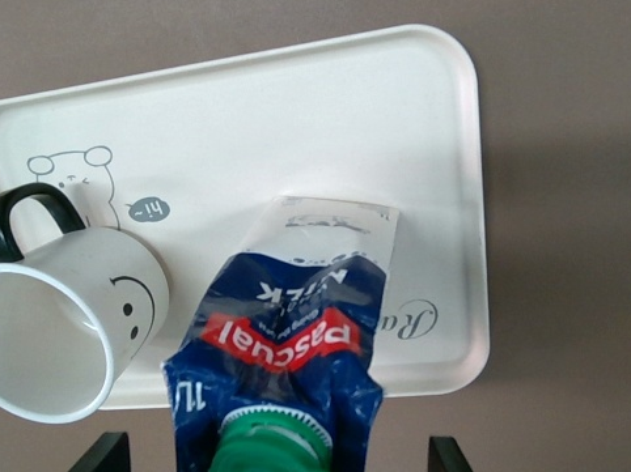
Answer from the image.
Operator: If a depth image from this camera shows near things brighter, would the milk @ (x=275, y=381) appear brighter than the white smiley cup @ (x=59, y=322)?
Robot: Yes
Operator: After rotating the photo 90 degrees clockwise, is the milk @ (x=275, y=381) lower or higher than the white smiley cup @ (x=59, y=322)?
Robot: Lower
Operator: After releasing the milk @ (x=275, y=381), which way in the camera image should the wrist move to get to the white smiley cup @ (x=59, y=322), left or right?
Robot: Left
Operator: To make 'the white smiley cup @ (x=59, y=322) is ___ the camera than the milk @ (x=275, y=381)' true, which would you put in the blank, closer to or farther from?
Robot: Farther from
